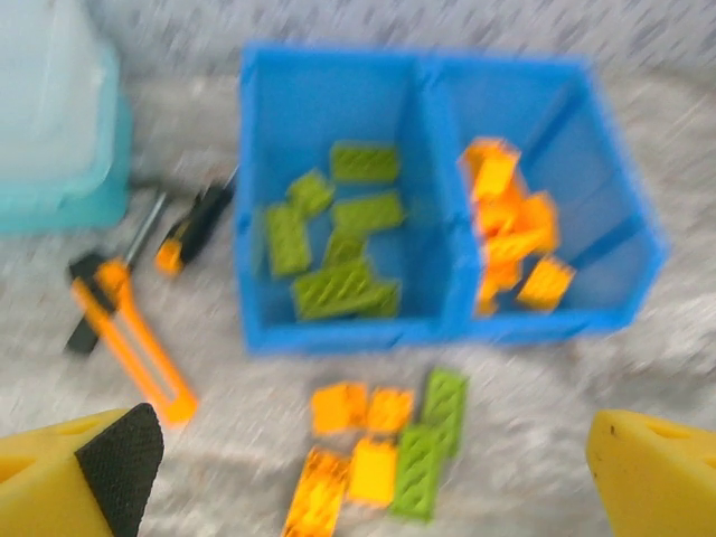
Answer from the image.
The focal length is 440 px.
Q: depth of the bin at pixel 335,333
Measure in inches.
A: 12.4 inches
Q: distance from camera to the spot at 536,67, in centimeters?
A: 39.0 centimeters
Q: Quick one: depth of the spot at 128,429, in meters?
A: 0.083 meters
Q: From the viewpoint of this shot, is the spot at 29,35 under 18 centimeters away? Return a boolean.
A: false
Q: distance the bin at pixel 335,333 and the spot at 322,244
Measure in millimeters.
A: 113 millimeters
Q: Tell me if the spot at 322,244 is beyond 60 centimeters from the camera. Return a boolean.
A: false
